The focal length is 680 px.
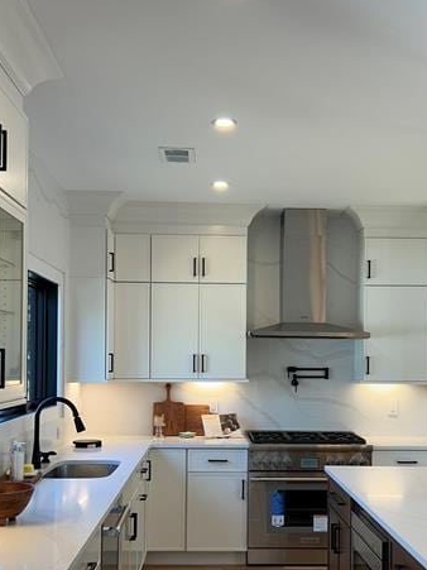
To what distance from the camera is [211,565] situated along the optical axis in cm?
481

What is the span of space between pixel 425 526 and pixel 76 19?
2153 mm

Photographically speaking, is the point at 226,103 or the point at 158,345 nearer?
the point at 226,103

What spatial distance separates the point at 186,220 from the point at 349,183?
1293 millimetres

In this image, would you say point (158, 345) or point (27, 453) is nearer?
point (27, 453)

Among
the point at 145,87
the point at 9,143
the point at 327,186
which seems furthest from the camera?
the point at 327,186

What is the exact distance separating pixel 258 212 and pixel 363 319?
1151 mm

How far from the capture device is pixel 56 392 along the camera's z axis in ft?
14.8

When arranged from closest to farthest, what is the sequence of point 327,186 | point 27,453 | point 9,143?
1. point 9,143
2. point 27,453
3. point 327,186

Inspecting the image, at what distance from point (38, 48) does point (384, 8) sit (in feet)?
3.99

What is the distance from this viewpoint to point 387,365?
5111mm

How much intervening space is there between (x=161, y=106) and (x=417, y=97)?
1.13 meters

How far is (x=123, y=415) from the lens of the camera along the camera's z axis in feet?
17.6

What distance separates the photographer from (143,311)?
512cm

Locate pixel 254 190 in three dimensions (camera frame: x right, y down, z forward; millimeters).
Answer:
(282, -640, 4704)

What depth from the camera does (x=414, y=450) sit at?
15.8 feet

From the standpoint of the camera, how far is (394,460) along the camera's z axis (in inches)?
190

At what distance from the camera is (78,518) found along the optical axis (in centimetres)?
246

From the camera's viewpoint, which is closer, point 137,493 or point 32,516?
point 32,516

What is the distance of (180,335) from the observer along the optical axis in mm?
5111

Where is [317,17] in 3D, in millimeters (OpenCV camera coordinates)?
(343, -873, 2309)

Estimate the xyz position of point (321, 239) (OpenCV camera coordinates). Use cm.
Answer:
(83, -34, 526)

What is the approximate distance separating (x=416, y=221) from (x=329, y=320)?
102cm
